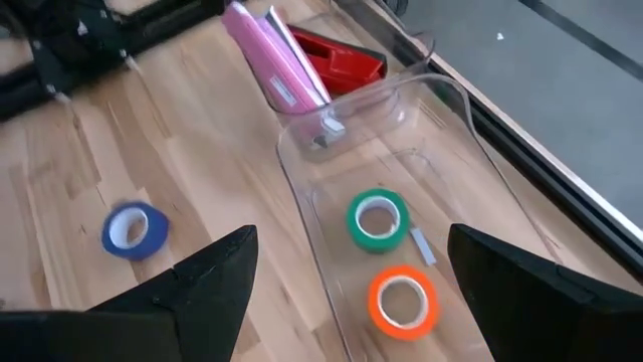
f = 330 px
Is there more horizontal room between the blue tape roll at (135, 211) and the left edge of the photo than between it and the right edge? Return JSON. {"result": "no"}
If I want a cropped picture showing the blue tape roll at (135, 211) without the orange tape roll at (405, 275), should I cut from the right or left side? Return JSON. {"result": "right"}
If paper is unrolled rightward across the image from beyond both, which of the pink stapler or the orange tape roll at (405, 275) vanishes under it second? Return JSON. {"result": "the orange tape roll"}
